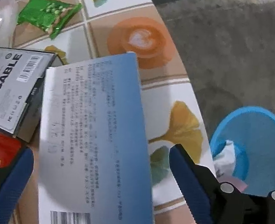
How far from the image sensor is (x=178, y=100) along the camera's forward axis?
0.16m

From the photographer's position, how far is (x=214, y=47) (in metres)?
0.72

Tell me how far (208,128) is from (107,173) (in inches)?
22.33

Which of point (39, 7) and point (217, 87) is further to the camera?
point (217, 87)

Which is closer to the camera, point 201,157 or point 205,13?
point 201,157

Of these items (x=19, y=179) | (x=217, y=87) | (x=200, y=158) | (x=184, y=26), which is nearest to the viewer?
(x=19, y=179)

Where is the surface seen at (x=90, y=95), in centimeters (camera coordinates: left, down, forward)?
(3.0, -1.1, 12.4)

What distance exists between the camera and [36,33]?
0.19 metres

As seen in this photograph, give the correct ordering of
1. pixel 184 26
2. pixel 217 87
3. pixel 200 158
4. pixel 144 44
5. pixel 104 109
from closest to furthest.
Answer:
1. pixel 104 109
2. pixel 200 158
3. pixel 144 44
4. pixel 217 87
5. pixel 184 26

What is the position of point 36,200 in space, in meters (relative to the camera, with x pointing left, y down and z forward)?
(0.076, 0.072, 0.129)

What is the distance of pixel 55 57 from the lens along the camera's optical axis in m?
0.15

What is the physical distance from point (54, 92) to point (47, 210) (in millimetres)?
80

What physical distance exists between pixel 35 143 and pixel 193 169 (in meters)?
0.12

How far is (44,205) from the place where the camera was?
0.10 m

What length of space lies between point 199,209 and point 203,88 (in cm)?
63.2

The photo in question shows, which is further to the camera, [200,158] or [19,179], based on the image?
[200,158]

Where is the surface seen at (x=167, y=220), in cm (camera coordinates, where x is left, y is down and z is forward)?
(-2.5, 7.7, 12.5)

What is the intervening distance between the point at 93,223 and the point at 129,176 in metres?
0.04

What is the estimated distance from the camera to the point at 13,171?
0.07 meters

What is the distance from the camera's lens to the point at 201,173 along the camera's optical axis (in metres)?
0.09

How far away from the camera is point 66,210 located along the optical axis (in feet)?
0.32

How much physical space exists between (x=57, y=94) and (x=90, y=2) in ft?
0.46

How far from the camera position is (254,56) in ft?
2.29
